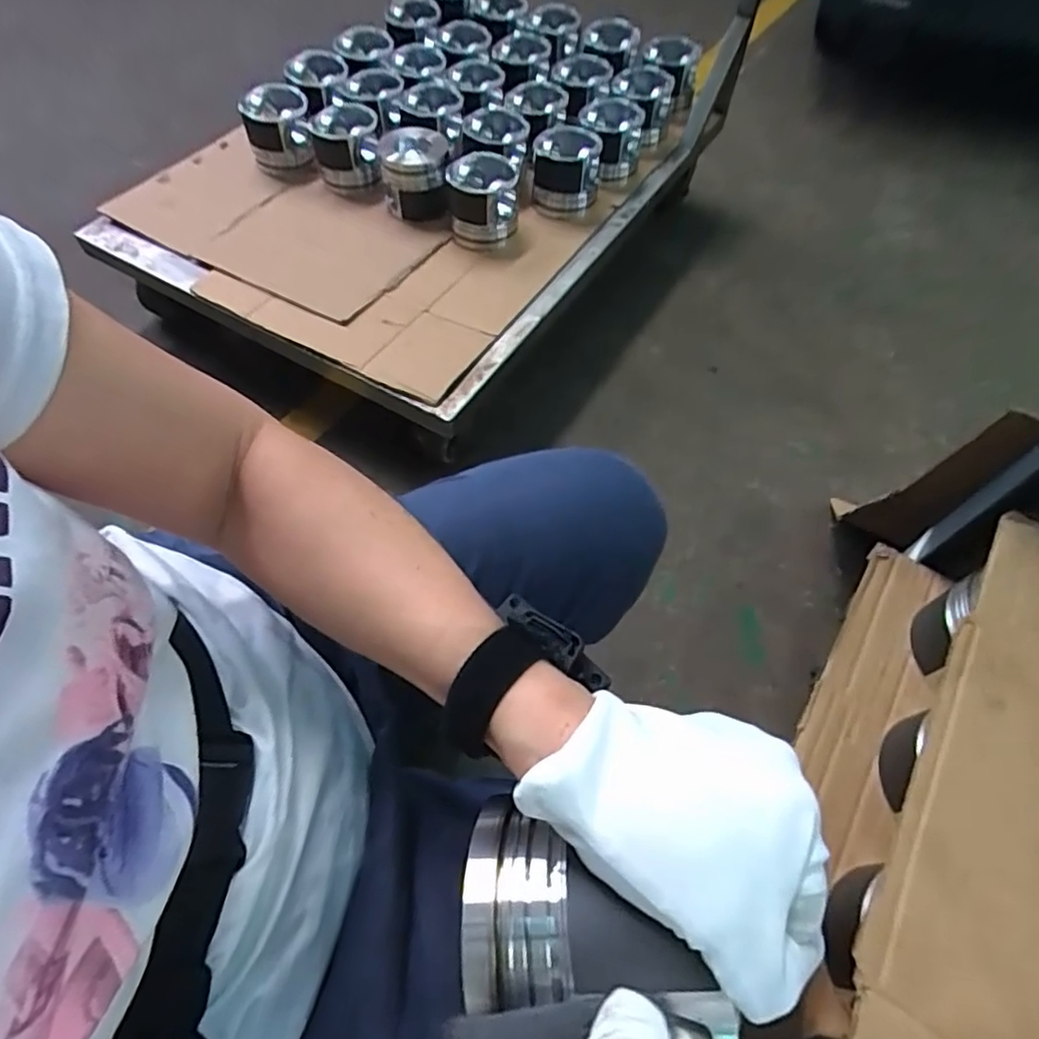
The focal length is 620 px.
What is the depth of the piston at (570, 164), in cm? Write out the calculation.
Opposite edges: (566, 124), (566, 217)
Real size ~ 15.5 cm
Size in the image = 217 - 124 = 93 px
Distance from the camera = focal length * real size / size in the image = 620 * 15.5 / 93 = 103.3 cm
